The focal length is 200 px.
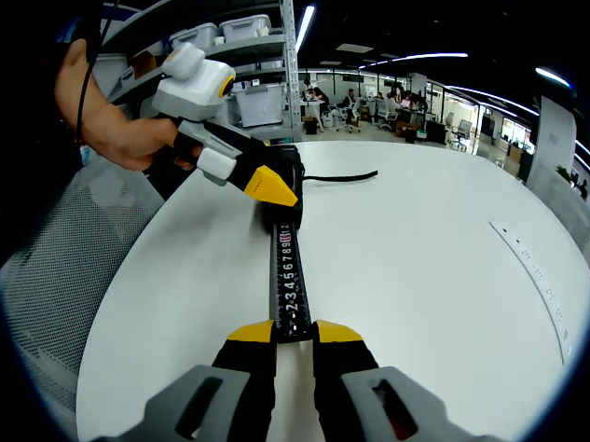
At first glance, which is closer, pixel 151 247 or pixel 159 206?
pixel 151 247

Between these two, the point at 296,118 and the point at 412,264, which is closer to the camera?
the point at 412,264

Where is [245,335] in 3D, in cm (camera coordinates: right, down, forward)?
(-2.4, 5.5, 8.2)

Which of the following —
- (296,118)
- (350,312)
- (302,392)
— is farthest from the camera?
(296,118)

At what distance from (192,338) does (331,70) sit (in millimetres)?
6570

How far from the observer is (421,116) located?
11.745 feet

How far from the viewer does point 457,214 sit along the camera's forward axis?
23.3 cm

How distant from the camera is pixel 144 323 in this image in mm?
130

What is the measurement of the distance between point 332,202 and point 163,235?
249 millimetres

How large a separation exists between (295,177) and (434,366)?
0.217 m

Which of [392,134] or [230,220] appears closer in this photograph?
[230,220]

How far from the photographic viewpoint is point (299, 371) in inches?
4.15

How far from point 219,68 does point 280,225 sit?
6.88 inches

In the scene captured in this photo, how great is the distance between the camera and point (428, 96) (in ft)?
12.552

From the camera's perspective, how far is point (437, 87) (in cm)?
354.3

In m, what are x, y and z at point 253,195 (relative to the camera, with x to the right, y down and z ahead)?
(-0.039, -0.024, 0.184)

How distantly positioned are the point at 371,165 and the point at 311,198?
0.190 m

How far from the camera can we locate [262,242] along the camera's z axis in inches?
8.51

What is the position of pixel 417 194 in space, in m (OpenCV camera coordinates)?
(0.203, -0.046, 0.282)

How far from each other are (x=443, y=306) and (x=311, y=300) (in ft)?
0.398

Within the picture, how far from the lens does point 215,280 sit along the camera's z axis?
0.176 m

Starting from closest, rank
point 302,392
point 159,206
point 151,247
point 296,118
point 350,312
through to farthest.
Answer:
1. point 302,392
2. point 350,312
3. point 151,247
4. point 159,206
5. point 296,118

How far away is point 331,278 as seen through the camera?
0.558 feet
